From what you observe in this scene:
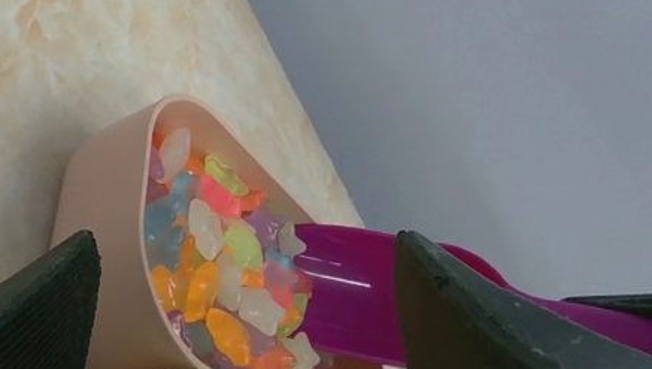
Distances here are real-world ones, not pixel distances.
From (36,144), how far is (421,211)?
1.425 ft

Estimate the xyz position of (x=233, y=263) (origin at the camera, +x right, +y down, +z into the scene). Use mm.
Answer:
(-35, 29, 240)

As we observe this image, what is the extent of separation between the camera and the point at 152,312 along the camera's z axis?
0.563 feet

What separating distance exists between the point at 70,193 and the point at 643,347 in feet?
0.791

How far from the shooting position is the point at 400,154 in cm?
57.4

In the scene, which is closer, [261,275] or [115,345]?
[115,345]

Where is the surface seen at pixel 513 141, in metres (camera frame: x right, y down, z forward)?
(0.155, -0.037, 0.560)

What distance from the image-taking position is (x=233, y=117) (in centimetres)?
36.6

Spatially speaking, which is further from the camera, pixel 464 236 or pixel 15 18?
pixel 464 236

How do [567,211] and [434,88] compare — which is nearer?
[434,88]

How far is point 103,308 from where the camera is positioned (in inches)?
6.94

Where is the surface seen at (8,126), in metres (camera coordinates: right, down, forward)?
(-0.103, -0.019, 0.198)

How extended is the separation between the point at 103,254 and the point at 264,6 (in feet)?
1.237

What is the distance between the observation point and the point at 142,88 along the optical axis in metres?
0.283

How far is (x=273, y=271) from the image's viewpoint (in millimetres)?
266

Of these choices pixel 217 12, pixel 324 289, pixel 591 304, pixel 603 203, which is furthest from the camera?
pixel 603 203

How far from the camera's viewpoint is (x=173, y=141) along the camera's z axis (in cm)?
21.9

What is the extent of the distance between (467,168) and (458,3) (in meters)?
0.144

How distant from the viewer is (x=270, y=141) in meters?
0.407

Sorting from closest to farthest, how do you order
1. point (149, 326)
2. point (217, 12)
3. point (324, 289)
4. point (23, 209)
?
point (149, 326) → point (23, 209) → point (324, 289) → point (217, 12)

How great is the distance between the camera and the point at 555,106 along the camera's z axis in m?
0.541

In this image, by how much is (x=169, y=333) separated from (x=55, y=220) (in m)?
0.064

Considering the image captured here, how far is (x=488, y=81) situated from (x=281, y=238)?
1.028 feet
